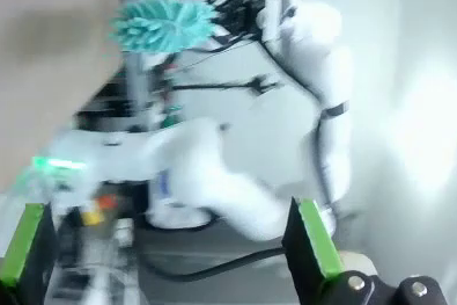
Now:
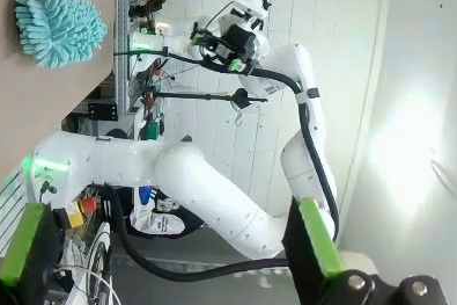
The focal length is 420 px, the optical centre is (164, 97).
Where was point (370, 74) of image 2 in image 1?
[386, 55]
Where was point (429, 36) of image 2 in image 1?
[442, 13]
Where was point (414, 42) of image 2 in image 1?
[428, 20]
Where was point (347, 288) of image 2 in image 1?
on the gripper
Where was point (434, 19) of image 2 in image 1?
out of view
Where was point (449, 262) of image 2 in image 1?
out of view
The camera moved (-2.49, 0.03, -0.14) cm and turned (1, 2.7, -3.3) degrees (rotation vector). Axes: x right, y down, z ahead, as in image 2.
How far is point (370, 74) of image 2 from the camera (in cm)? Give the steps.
In image 1: (386, 55)
Lens distortion: too large to triangulate
Estimated depth ≈ 330.7 cm
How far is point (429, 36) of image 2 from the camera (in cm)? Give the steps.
In image 1: (442, 13)
Lens distortion: too large to triangulate
Estimated depth ≈ 259.3 cm
